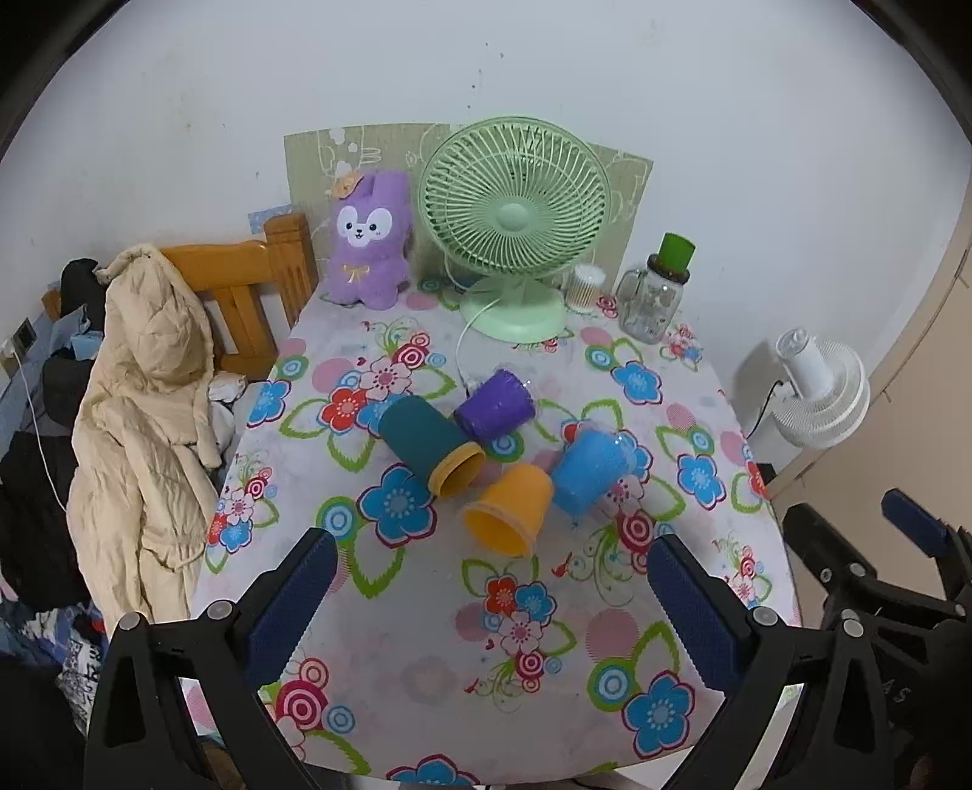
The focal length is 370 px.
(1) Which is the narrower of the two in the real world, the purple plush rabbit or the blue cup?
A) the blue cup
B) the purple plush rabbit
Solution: A)
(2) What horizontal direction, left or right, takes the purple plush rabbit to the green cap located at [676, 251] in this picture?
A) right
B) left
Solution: A)
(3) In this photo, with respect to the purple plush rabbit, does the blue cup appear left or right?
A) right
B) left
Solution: A)
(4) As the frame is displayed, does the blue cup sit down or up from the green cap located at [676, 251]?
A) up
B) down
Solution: B)
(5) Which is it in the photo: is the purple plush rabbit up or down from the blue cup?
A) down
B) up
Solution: B)
